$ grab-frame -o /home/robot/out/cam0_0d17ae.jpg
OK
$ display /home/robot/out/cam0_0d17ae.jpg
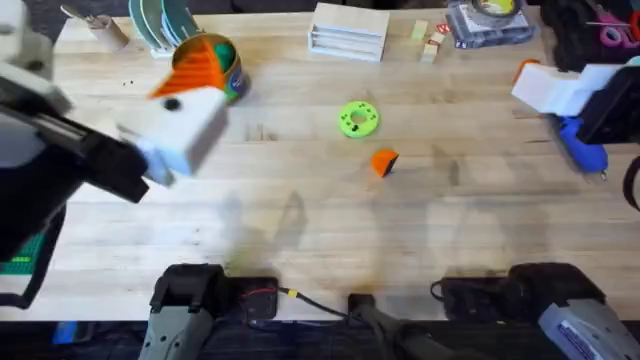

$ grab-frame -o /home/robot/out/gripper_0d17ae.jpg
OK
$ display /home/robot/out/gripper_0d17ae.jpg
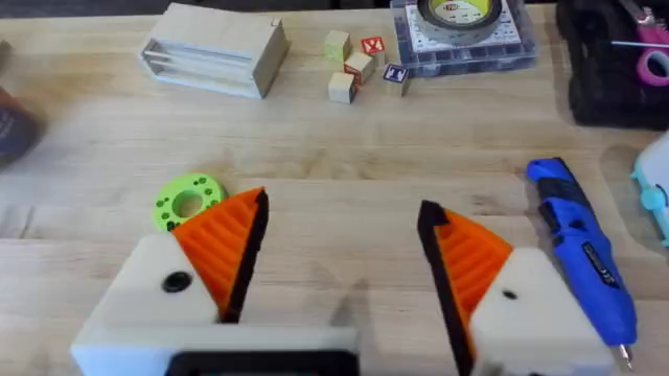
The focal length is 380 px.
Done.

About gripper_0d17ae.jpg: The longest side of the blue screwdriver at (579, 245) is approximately 0.201 meters.
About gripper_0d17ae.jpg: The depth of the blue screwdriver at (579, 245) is 0.389 meters.
